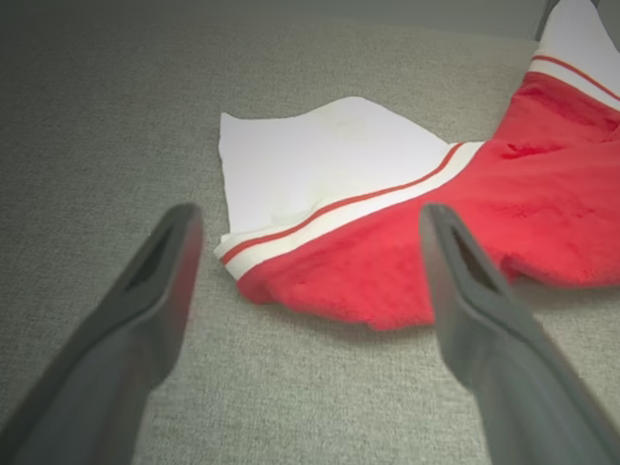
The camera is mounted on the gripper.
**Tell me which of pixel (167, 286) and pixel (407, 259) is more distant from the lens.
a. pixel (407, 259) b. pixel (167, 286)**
a

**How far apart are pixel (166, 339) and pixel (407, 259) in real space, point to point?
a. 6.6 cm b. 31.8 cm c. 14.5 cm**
c

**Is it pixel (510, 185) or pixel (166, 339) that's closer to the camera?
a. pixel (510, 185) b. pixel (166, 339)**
b

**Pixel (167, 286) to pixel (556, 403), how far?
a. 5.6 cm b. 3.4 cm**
a

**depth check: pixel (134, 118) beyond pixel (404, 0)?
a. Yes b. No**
b

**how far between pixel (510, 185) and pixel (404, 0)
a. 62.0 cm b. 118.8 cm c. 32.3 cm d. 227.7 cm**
a

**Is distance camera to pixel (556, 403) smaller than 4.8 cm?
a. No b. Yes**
a

